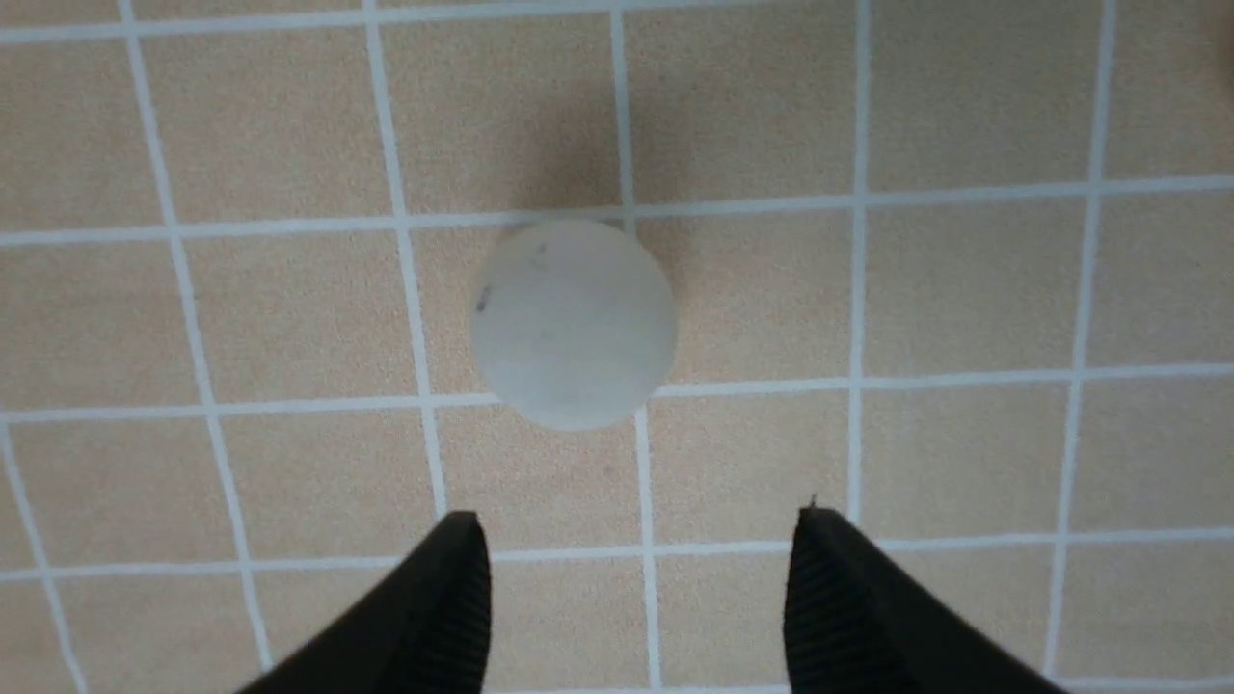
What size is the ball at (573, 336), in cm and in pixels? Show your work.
Actual size ≈ 4.0 cm
Edge pixels: (573, 219), (573, 431)
Apparent size = 431 - 219 = 212 px
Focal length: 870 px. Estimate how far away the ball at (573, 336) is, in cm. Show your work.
Distance = focal length × actual size / apparent size = 870 × 4.0 / 212 = 16.4 cm
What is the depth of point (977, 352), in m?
0.192
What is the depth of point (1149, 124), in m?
0.178
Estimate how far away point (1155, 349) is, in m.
0.191
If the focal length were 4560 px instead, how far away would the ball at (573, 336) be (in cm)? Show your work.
Distance = focal length × actual size / apparent size = 4560 × 4.0 / 212 = 86.0 cm
